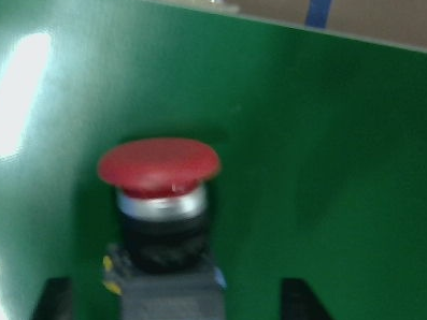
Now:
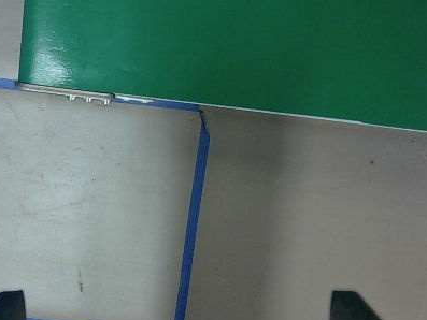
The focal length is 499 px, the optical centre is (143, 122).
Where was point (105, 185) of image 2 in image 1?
out of view
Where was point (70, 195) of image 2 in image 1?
out of view
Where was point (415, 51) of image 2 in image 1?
out of view
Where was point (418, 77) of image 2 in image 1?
out of view
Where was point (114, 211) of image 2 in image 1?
out of view
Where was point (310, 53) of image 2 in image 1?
out of view
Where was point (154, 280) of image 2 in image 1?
out of view
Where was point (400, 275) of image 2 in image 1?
out of view
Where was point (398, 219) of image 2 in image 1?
out of view
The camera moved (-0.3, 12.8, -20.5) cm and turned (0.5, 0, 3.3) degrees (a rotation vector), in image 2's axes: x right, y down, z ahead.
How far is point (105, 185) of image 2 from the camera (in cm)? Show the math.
In image 1: out of view, so can't triangulate
Depth ≈ 48.4 cm
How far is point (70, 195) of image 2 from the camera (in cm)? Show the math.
In image 1: out of view, so can't triangulate
Depth ≈ 48.6 cm
